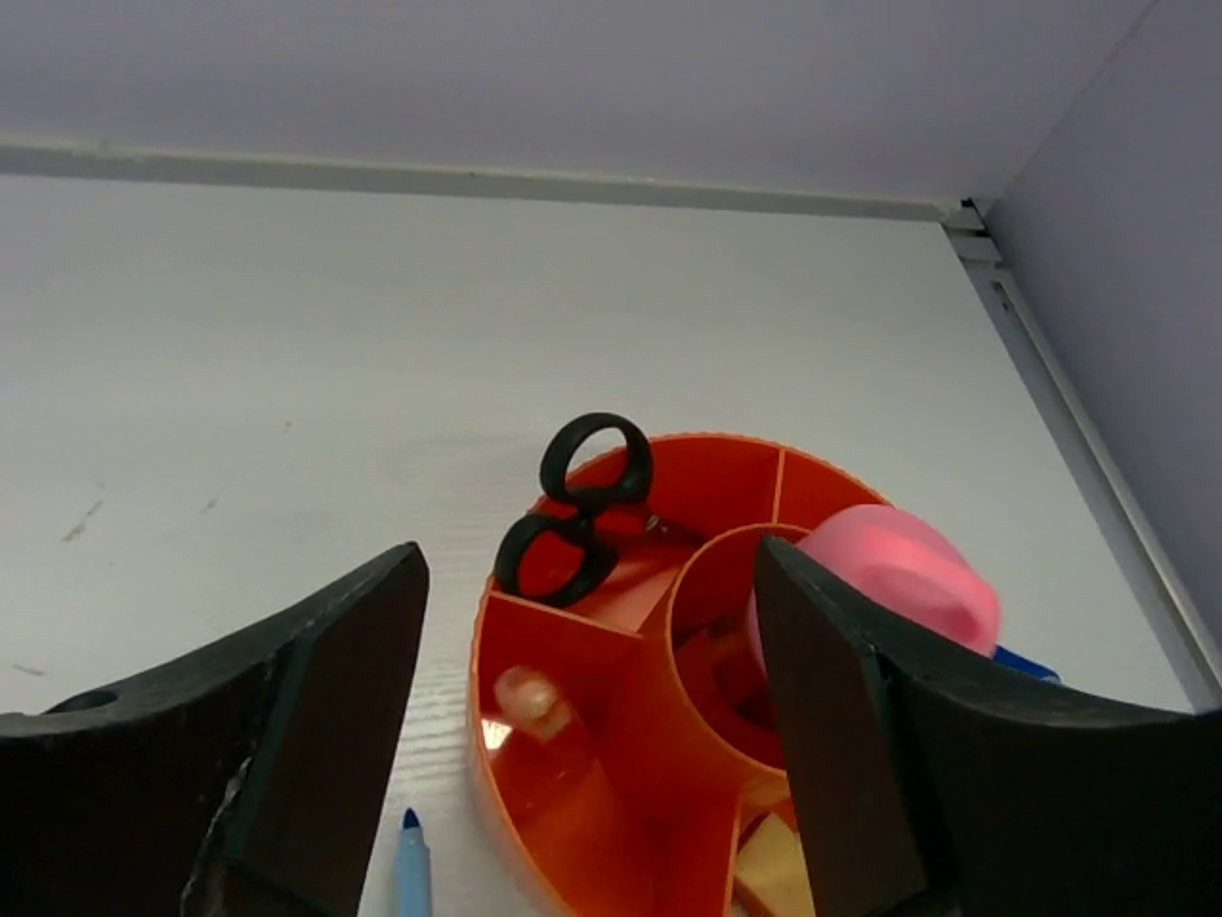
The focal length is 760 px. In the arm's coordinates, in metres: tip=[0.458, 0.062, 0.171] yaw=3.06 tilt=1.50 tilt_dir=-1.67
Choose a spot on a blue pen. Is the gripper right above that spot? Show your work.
Blue pen: pixel (413, 883)
Going straight down, the gripper lands at: (551, 687)
Error right in the image: about -0.035 m
Error up in the image: about -0.043 m
Image right, in the arm's axes = (cos(yaw), sin(yaw)) = (cos(3.06), sin(3.06)) = (-0.997, 0.082)
Image up, in the arm's axes = (-sin(yaw), cos(yaw)) = (-0.082, -0.997)
Move = error right * image right + error up * image up = -0.035 * (-0.997, 0.082) + (-0.043) * (-0.082, -0.997) = (0.038, 0.040) m
Target = tip + move = (0.458, 0.062) + (0.038, 0.040) = (0.496, 0.102) m
Distance to move = sqrt(0.038^2 + 0.040^2) = 0.055 m
Lined up (within 0.02 m)? 0.055 >= 0.02, so no
